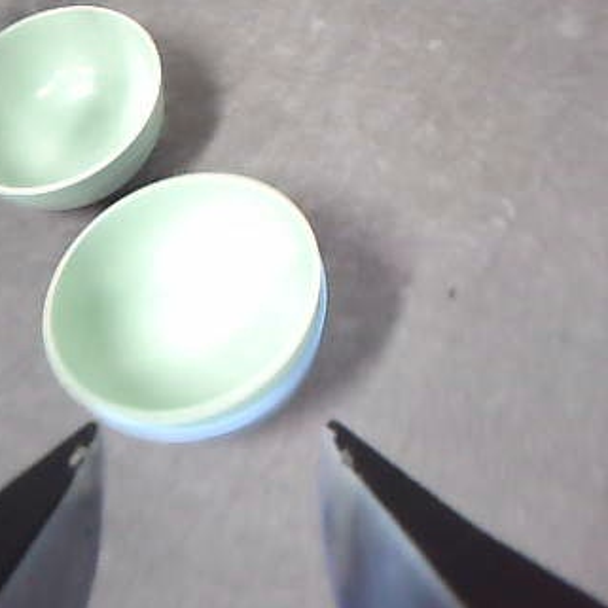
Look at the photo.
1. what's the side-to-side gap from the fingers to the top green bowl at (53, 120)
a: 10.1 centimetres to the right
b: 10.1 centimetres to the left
b
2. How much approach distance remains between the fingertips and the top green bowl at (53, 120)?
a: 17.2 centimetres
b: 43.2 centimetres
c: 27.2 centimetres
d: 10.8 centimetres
b
